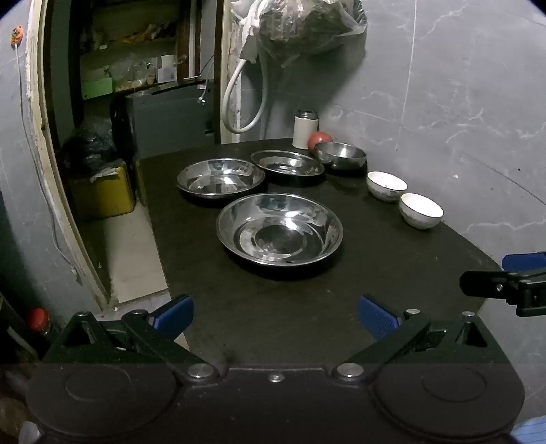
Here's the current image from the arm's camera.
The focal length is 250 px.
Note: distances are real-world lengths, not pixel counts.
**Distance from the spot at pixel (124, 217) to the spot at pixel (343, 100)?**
168.6cm.

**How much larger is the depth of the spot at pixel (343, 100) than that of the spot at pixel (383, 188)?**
12.8cm.

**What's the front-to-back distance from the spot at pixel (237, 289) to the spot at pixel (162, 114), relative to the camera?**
75.8cm.

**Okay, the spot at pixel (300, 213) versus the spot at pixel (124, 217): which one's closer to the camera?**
The spot at pixel (300, 213).

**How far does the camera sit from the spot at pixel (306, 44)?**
48.1cm.

